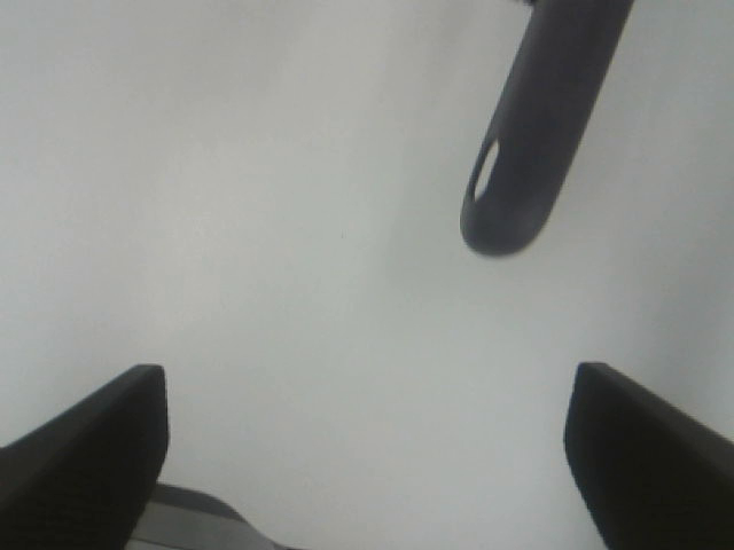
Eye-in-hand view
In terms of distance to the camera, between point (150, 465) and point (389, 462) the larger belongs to point (389, 462).
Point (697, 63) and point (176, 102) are 284mm apart.
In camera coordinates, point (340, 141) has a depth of 317mm.
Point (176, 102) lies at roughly 313mm from the camera.
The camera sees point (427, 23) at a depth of 310mm.
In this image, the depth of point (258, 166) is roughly 318mm.
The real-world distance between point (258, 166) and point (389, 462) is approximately 189mm.
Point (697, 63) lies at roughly 315mm from the camera.
